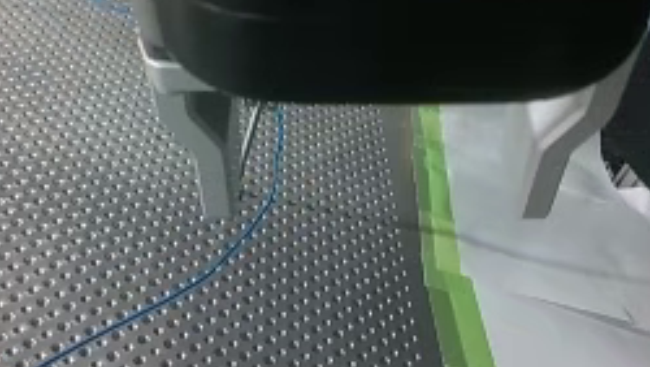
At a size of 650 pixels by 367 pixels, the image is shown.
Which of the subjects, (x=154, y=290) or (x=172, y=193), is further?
(x=172, y=193)

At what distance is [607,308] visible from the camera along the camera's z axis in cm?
82.5

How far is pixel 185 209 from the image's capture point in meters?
0.74

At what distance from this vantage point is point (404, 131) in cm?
95.9

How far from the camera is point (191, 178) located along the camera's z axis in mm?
771

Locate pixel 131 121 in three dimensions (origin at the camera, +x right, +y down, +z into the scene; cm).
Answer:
(-20.1, -6.5, 81.5)

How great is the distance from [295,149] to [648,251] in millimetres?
442

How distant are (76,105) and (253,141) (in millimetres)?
186

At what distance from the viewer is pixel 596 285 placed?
855 mm

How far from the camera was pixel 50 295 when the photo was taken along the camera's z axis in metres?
0.61

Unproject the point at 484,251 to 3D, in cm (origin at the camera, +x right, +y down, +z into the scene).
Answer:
(16.8, 7.1, 83.2)

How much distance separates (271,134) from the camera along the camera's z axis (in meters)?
0.87

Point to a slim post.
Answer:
[250, 141]

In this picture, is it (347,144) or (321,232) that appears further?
(347,144)

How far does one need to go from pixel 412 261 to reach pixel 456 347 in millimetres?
104

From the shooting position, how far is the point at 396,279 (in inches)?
29.50

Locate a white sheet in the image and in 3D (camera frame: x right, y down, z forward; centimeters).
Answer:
[614, 305], at (30.2, 12.7, 83.2)

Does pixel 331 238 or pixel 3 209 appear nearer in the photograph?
pixel 3 209

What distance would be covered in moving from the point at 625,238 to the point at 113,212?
1.992 feet
